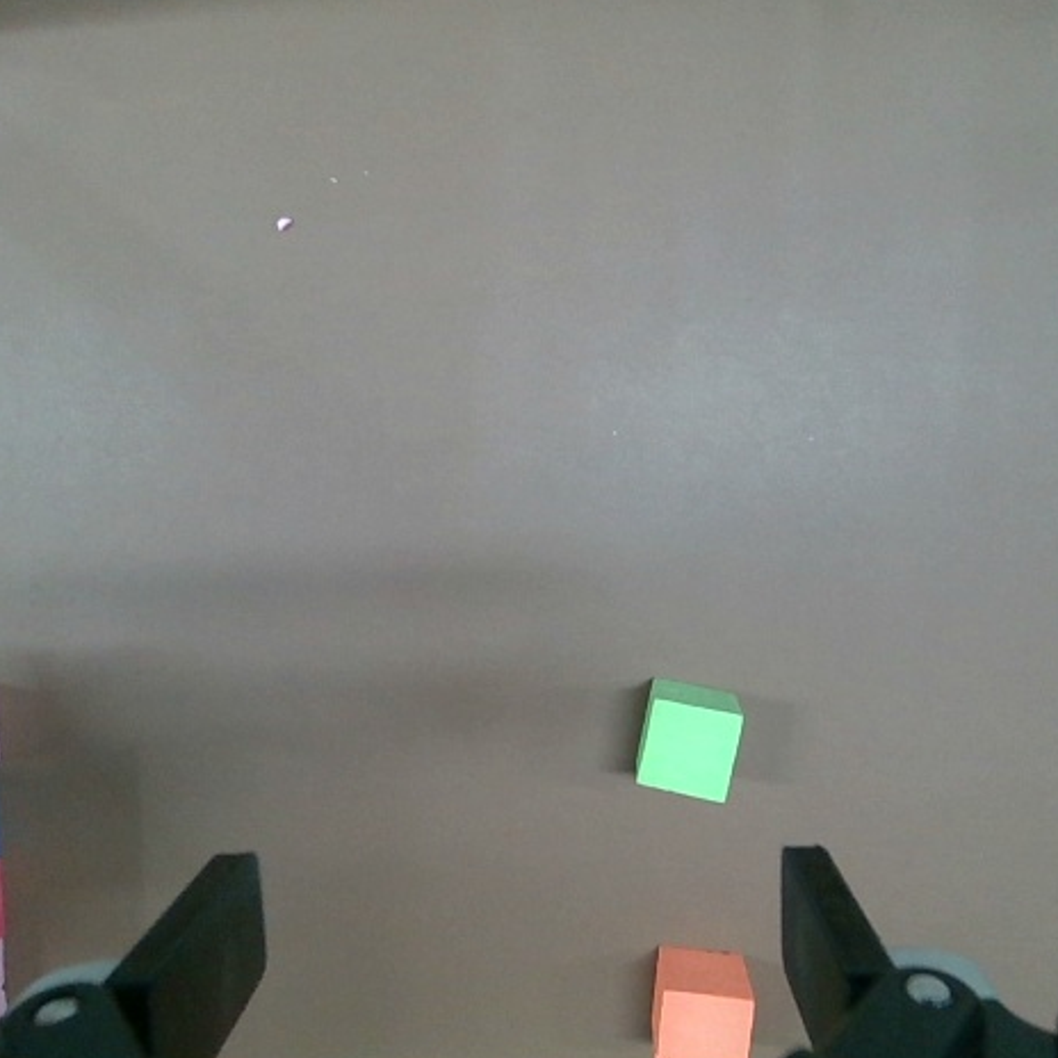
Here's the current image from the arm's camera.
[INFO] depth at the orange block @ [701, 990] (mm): 600
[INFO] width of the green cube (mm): 61
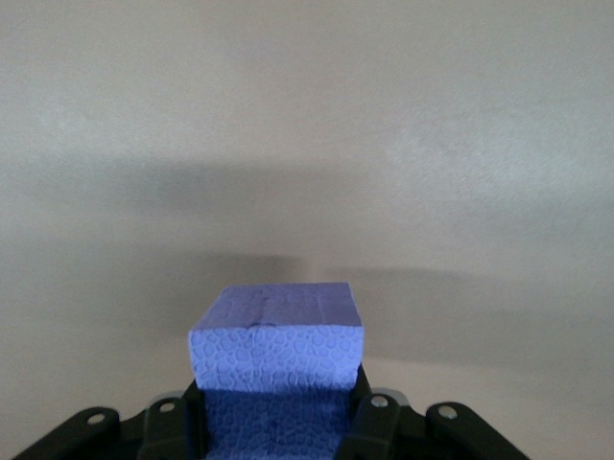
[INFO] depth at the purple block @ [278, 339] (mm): 118
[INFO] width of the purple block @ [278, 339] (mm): 55
